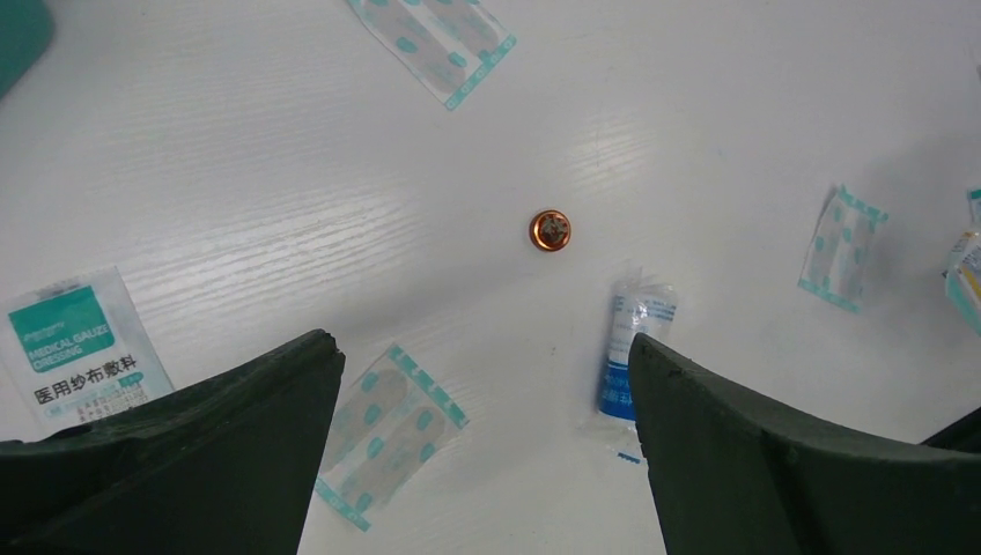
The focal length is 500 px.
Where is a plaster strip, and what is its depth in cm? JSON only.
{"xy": [388, 434], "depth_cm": 28.9}
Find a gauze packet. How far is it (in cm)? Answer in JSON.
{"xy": [75, 347], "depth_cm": 24.5}
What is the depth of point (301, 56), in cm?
27.6
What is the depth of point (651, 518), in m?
0.34
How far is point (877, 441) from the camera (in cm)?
7.1
